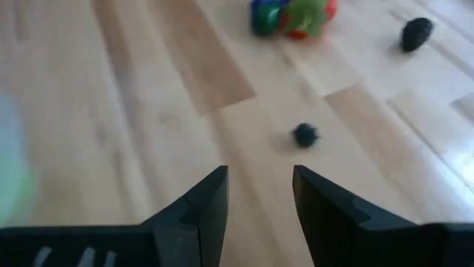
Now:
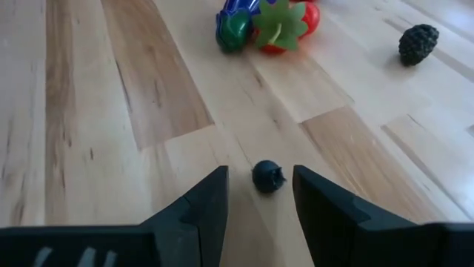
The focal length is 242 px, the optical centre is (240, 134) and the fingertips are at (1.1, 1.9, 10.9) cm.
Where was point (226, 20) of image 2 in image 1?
[259, 6]
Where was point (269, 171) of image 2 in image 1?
[307, 130]
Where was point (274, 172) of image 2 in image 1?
[310, 131]
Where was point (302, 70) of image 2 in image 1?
[321, 52]
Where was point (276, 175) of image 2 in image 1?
[312, 134]
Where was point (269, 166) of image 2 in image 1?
[307, 128]
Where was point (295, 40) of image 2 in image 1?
[318, 27]
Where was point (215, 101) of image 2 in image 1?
[255, 77]
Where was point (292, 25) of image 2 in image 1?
[316, 14]
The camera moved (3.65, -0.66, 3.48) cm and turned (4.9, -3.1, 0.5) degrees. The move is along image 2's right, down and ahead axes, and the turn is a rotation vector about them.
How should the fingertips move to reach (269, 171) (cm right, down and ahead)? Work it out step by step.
In image 1: (307, 130)
Lens distortion: small
With the camera's turn undone = (307, 130) rotated by (-4.9, 3.1, -0.5) degrees = (322, 150)
Shift in x = 322 - 269 = 53 px
Pixels from centre = 322 - 240 = 82 px
Depth = (focal length * move right - pixels from centre * move ahead) / shift = (242 * 3.65 - 82 * 3.48) / 53 = (883.3 - 285.36) / 53 = 597.94 / 53 = 11.3 cm
Right of the camera = (x - centre x) * depth / focal length = (269 - 240) * 11.3 / 242 = 1.4 cm
Down from the camera = (y - centre y) * depth / focal length = (171 - 134) * 11.3 / 242 = 1.7 cm
Offset = (right, down, depth) - fingertips = (1.4, 1.7, 11.3) - (1.1, 1.9, 10.9) = (0.3, -0.2, 0.4) cm
Between the fingers? yes
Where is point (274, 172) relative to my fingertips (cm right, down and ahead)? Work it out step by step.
In image 1: (310, 131)
Lens distortion: small
With the camera's turn undone = (310, 131) rotated by (-4.9, 3.1, -0.5) degrees = (325, 151)
Shift in x = 325 - 274 = 51 px
Pixels from centre = 325 - 240 = 85 px
Depth = (focal length * move right - pixels from centre * move ahead) / shift = (242 * 3.65 - 85 * 3.48) / 51 = (883.3 - 295.8) / 51 = 587.5 / 51 = 11.5 cm
Right of the camera = (x - centre x) * depth / focal length = (274 - 240) * 11.5 / 242 = 1.6 cm
Down from the camera = (y - centre y) * depth / focal length = (172 - 134) * 11.5 / 242 = 1.8 cm
Offset = (right, down, depth) - fingertips = (1.6, 1.8, 11.5) - (1.1, 1.9, 10.9) = (0.5, -0.1, 0.6) cm
Between the fingers? maybe
